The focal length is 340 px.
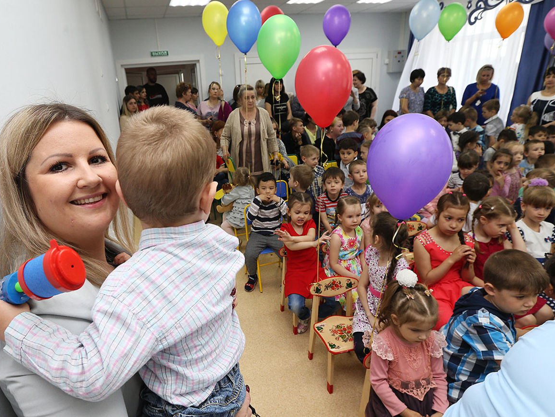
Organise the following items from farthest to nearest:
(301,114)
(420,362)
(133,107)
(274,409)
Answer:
(301,114) → (133,107) → (274,409) → (420,362)

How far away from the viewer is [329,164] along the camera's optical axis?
15.1 feet

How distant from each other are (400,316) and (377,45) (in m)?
8.87

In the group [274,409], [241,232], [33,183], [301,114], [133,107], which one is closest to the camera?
[33,183]

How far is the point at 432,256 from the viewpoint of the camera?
232cm

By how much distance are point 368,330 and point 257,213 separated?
5.03ft

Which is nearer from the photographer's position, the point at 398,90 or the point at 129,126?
the point at 129,126

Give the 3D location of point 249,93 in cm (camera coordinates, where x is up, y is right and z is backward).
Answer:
(136, -33, -400)

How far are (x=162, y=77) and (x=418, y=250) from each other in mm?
10850

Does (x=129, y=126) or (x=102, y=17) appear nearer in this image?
(x=129, y=126)

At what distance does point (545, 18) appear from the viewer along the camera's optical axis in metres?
5.41

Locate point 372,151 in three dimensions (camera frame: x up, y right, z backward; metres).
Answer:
(0.32, 0.53, -1.89)

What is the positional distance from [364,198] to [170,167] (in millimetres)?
2963

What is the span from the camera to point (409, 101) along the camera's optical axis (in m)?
6.27

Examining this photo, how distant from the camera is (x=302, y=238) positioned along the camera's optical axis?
279 cm

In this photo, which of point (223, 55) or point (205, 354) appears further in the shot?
point (223, 55)

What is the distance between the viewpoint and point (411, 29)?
563 cm

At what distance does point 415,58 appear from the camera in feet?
28.0

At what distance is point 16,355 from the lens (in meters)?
0.54

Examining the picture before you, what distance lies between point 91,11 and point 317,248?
3785mm

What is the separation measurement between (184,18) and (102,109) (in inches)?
190

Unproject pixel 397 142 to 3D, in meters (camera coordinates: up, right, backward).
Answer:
(0.33, 0.60, -1.70)

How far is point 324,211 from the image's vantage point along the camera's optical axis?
10.9 ft
